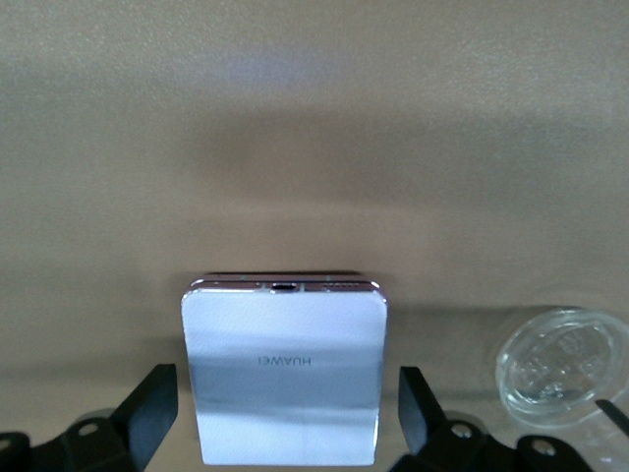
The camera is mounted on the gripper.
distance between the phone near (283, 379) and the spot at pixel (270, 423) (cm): 2.3
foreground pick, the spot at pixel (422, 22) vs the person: can't see any person
